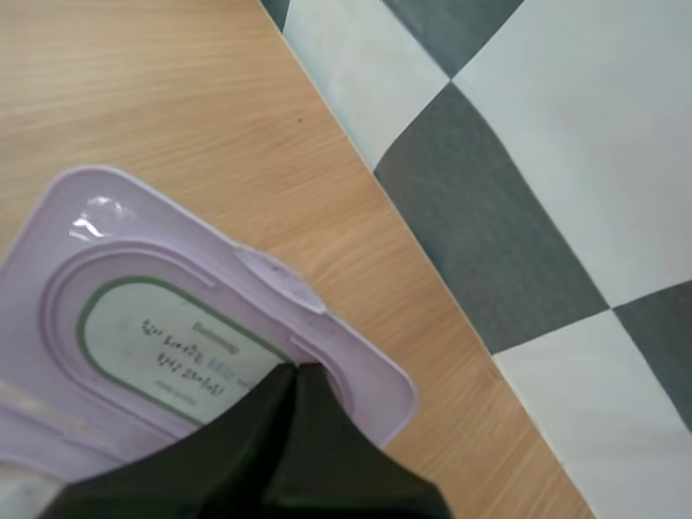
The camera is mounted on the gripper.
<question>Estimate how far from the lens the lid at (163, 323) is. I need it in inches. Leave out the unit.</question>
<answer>5</answer>
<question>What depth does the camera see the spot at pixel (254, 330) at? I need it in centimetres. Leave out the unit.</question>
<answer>13</answer>
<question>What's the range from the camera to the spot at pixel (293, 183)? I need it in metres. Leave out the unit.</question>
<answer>0.27</answer>
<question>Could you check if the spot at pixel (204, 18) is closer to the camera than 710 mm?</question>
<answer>yes</answer>
